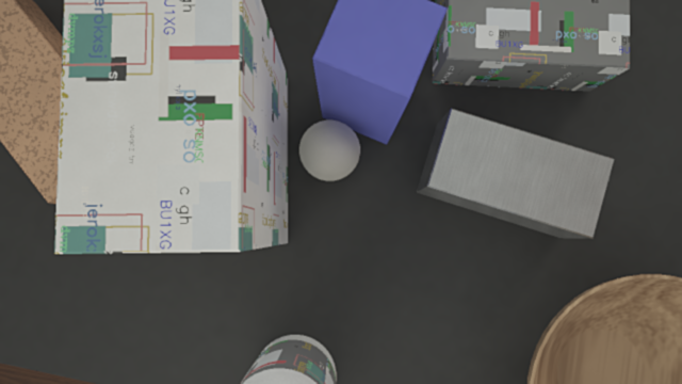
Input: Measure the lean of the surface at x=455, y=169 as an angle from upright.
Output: about 90 degrees
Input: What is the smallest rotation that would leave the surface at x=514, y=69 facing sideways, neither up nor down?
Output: about 0 degrees
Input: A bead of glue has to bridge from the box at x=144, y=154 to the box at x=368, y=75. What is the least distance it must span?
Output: about 2.5 centimeters
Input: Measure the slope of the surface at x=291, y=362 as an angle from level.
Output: about 90 degrees
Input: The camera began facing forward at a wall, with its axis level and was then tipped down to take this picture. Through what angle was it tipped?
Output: about 85 degrees
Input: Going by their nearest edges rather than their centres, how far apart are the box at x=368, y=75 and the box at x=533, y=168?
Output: about 2.7 centimeters
